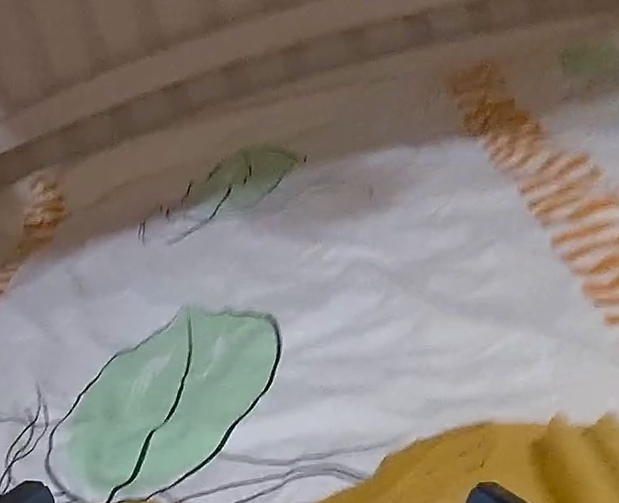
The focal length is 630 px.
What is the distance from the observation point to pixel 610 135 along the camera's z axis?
27.09 inches

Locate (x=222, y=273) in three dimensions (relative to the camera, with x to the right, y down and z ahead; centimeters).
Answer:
(-9.7, 2.4, 71.0)

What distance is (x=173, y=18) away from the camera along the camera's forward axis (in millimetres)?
1132

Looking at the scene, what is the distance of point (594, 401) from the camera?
13.98 inches

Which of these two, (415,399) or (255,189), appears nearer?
(415,399)

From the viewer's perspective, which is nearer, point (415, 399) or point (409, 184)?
point (415, 399)

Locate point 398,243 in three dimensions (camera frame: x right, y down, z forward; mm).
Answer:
(88, -9, 628)

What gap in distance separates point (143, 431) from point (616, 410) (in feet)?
1.177

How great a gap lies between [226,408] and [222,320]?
5.83 inches

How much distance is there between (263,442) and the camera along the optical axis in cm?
42.5

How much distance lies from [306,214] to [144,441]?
0.376 m

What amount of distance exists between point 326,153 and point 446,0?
0.397m

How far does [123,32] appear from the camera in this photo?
3.746 ft

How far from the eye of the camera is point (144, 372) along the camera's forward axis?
579mm

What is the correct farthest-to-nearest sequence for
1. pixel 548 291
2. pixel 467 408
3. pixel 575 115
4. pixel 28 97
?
pixel 28 97
pixel 575 115
pixel 548 291
pixel 467 408

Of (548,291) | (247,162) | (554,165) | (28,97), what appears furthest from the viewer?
(28,97)

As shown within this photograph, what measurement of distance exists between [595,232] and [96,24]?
0.990 m

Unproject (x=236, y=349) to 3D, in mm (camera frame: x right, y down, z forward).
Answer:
(-64, 85, 547)

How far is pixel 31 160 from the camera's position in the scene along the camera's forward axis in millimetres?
1217

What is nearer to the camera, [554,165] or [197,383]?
[197,383]

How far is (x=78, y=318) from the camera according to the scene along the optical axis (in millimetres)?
729

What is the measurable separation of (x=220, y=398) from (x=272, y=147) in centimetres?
63.5

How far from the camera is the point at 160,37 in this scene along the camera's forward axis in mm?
1144
